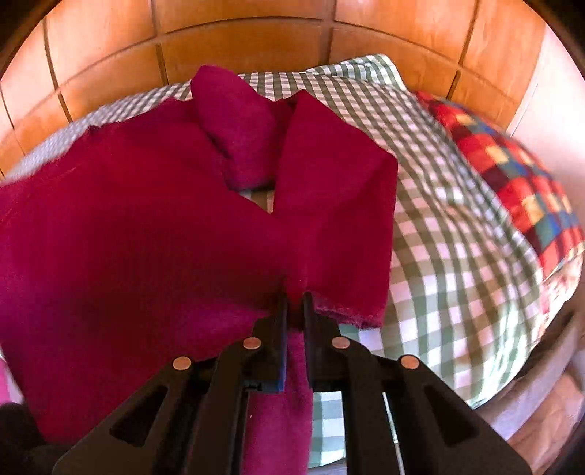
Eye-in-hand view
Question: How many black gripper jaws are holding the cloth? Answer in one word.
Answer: Two

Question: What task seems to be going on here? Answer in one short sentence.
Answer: A gripper seems to be handling a dark red garment, perhaps to fold or spread it out.

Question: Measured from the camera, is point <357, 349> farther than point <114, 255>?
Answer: nope

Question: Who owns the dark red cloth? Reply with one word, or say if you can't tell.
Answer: Unknown

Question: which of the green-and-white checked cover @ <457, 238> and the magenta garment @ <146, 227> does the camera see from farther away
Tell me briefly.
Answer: That's the green-and-white checked cover.

